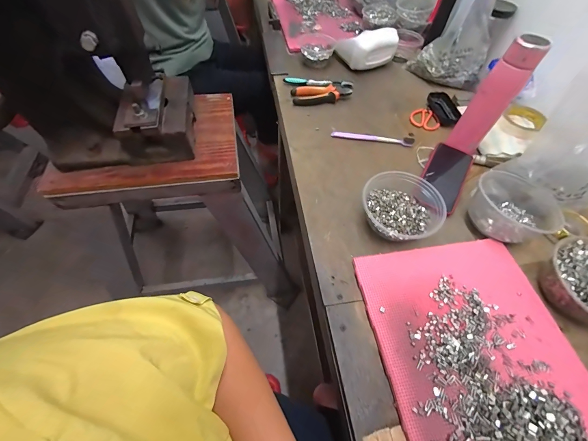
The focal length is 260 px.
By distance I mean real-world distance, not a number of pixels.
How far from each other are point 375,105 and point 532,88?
1.165 feet

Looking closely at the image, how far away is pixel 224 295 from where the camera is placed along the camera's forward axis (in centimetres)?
109.4

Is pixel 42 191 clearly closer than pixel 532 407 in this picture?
No

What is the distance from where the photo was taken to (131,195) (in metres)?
0.593

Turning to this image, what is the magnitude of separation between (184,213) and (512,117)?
4.058 feet

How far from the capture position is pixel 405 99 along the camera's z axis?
68.9 centimetres

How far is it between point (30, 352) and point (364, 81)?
818mm

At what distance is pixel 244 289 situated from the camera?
1106 mm

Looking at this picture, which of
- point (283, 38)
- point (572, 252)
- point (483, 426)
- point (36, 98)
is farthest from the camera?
point (283, 38)

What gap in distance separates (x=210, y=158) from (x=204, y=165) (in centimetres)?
2.5

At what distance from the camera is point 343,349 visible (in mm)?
372

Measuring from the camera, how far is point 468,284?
41.1 centimetres

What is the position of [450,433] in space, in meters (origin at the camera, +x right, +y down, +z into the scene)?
(0.184, 0.250, 0.312)

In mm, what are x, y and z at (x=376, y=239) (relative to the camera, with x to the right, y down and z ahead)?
(147, 34, 472)

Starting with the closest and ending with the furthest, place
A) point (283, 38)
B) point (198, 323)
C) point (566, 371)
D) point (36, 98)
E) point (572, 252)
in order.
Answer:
point (198, 323)
point (566, 371)
point (572, 252)
point (36, 98)
point (283, 38)

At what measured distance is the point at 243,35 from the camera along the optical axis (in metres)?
2.087

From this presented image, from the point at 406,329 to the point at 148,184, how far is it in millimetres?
571

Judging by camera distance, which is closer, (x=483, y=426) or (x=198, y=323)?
(x=198, y=323)

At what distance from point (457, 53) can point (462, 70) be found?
0.140 ft

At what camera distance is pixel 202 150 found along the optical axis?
615 millimetres

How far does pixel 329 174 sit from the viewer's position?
543 millimetres

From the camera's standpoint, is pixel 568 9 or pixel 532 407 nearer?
pixel 532 407

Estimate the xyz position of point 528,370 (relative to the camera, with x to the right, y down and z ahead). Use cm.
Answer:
(31.3, 19.9, 35.2)
